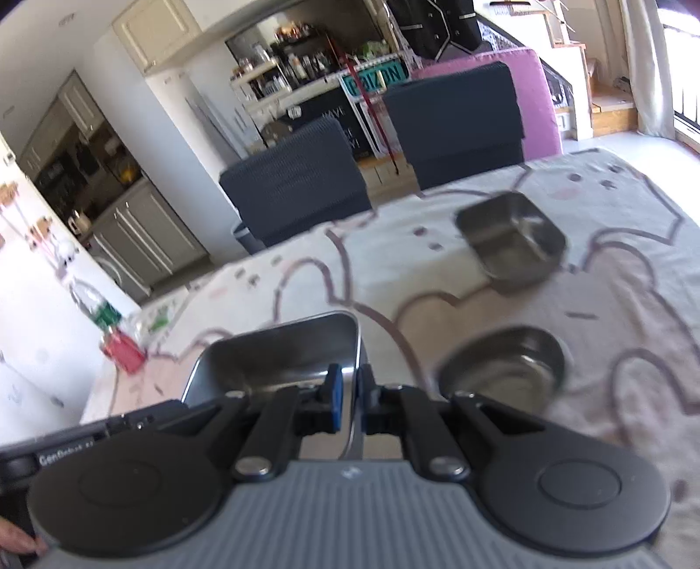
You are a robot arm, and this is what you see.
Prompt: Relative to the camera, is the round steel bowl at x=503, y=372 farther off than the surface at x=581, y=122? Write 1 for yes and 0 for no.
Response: 0

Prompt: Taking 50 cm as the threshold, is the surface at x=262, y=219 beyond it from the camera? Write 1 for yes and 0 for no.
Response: 1

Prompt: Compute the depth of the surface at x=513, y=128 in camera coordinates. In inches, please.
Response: Estimated at 30.7 in.

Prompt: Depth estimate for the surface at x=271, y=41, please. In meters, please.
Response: 1.572 m from the camera.

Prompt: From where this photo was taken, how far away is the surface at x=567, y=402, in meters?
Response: 0.230 m or so.

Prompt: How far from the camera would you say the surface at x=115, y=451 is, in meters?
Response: It's 0.051 m away.

